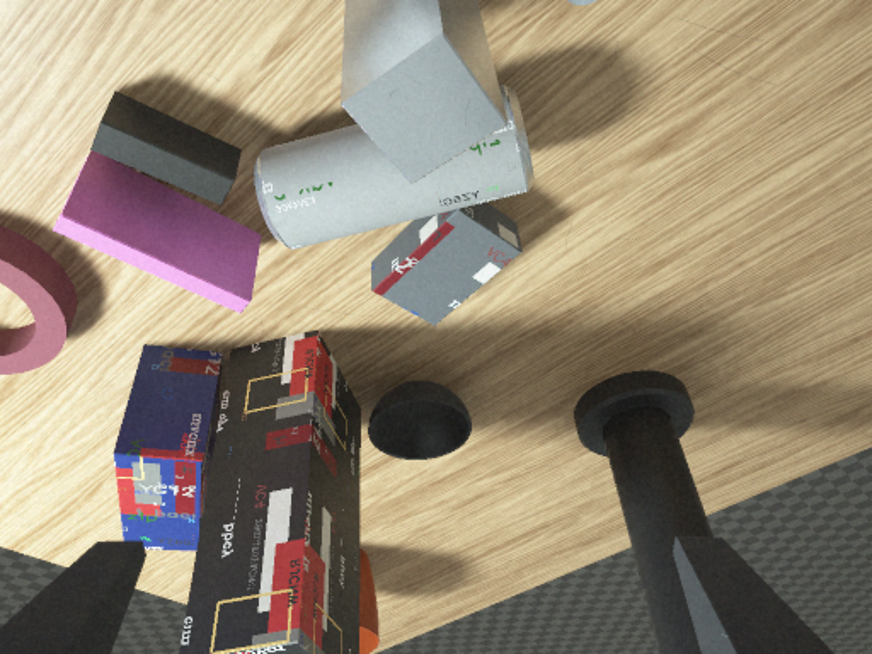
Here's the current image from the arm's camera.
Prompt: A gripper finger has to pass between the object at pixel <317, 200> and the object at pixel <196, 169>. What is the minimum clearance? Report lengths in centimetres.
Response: 1.2

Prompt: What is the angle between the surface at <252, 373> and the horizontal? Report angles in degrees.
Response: 90

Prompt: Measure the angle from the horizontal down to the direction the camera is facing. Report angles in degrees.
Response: 43

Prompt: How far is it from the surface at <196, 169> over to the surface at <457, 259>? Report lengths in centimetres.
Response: 14.8

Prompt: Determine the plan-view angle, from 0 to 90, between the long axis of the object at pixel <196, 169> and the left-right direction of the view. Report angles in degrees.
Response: 33

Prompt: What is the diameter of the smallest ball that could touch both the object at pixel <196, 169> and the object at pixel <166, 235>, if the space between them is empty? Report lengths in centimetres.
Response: 2.1

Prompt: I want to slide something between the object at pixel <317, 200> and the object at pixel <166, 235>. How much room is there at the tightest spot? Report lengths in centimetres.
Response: 3.0

